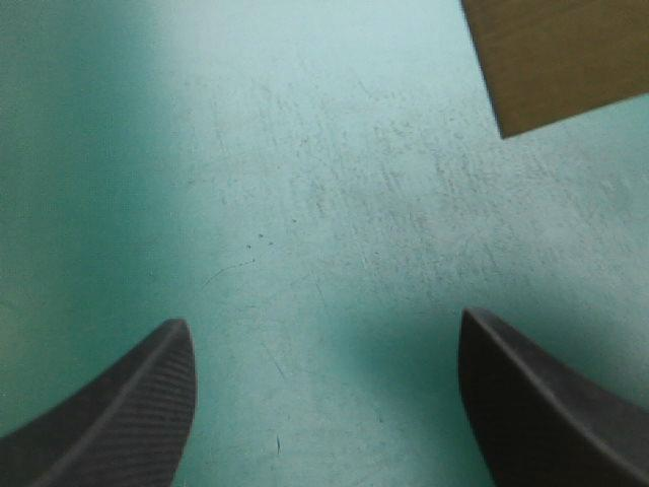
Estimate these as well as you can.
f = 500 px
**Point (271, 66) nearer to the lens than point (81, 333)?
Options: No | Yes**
No

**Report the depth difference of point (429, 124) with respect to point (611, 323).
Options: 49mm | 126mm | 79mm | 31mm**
126mm

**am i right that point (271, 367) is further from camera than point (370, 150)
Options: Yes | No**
No

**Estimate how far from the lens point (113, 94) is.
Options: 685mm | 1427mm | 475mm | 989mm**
475mm

